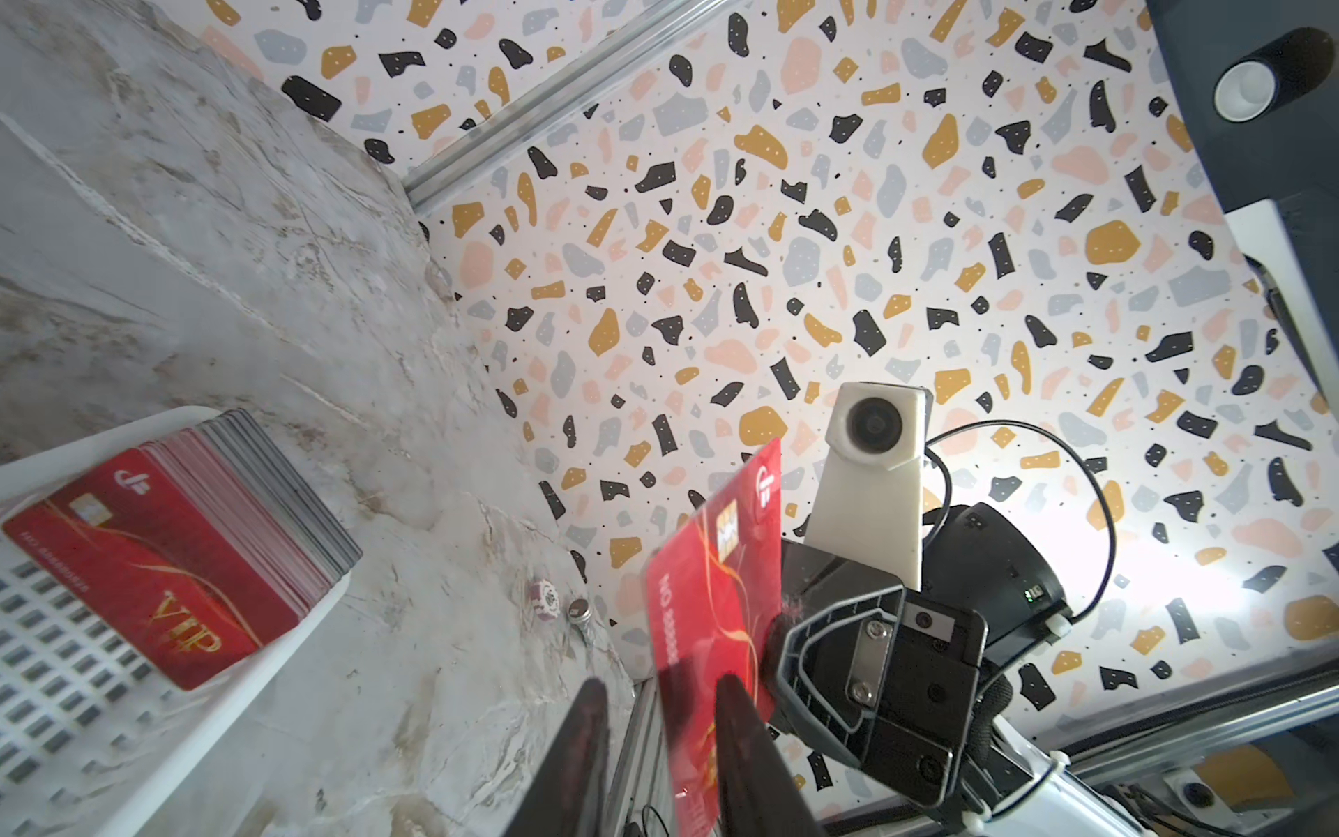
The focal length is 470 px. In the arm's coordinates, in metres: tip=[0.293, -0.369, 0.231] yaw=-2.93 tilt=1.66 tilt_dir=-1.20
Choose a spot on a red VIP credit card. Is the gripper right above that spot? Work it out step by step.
Red VIP credit card: at (713, 573)
Going straight down, the gripper lands at: (662, 701)
Gap right in the picture ~ -0.015 m (measured in the arm's xy plane; from this camera angle, the point appears right of the landing spot)
Gap up in the picture ~ 0.007 m
Picture right, in the arm's axes = (cos(yaw), sin(yaw)) = (cos(-2.93), sin(-2.93)) = (-0.978, -0.210)
Picture up, in the arm's axes = (-sin(yaw), cos(yaw)) = (0.210, -0.978)
Move = gap right * picture right + gap up * picture up = -0.015 * (-0.978, -0.210) + 0.007 * (0.210, -0.978) = (0.016, -0.004) m
New position = tip + move = (0.293, -0.369) + (0.016, -0.004) = (0.309, -0.373) m
Length of the move = sqrt(0.016**2 + (-0.004)**2) = 0.016 m
Lined up (within 0.02 m)? 0.016 < 0.02, so yes
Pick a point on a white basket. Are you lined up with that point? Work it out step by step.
White basket: at (104, 736)
Going straight down, the gripper lands at: (662, 701)
Gap right in the picture ~ -0.036 m
Gap up in the picture ~ 0.059 m (measured in the arm's xy plane; from this camera angle, the point appears below the landing spot)
Picture right, in the arm's axes = (cos(yaw), sin(yaw)) = (cos(-2.93), sin(-2.93)) = (-0.978, -0.210)
Picture up, in the arm's axes = (-sin(yaw), cos(yaw)) = (0.210, -0.978)
Move = gap right * picture right + gap up * picture up = -0.036 * (-0.978, -0.210) + 0.059 * (0.210, -0.978) = (0.048, -0.050) m
New position = tip + move = (0.293, -0.369) + (0.048, -0.050) = (0.341, -0.419) m
Length of the move = sqrt(0.048**2 + (-0.050)**2) = 0.069 m
Lined up (within 0.02 m)? 0.069 >= 0.02, so no
